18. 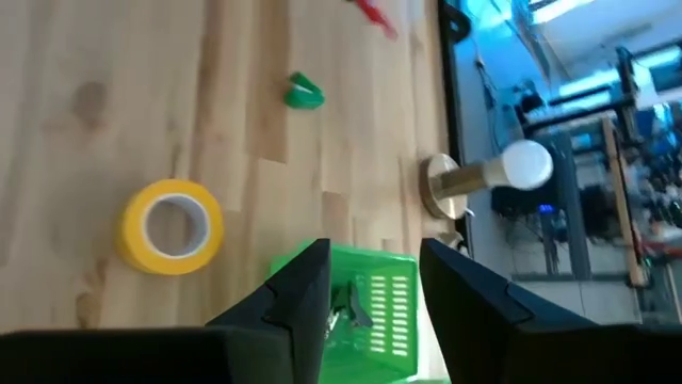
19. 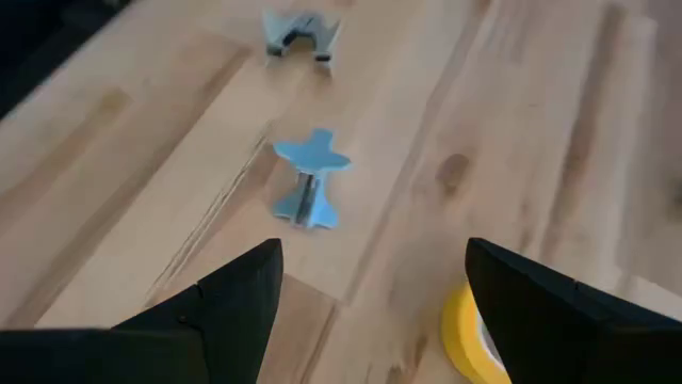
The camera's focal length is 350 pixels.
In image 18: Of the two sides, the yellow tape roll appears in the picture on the left.
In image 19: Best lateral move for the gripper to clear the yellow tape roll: left.
